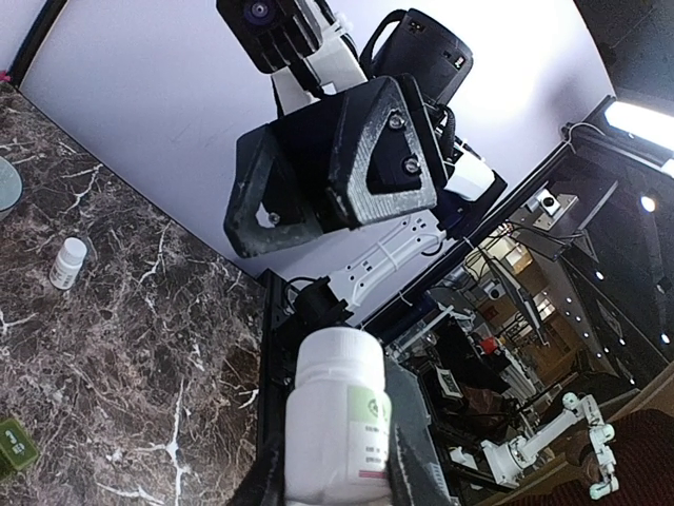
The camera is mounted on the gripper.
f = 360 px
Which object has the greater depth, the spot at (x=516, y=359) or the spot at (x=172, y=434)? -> The spot at (x=516, y=359).
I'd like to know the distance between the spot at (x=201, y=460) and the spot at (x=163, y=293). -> Approximately 24.6 centimetres.
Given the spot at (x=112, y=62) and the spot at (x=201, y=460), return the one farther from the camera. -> The spot at (x=112, y=62).
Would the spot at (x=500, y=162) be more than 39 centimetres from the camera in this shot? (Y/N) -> Y.
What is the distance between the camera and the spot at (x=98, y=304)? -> Approximately 37.9 centimetres.
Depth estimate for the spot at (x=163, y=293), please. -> Approximately 48.7 centimetres.
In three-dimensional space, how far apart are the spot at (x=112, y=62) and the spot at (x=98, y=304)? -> Approximately 47.9 centimetres.
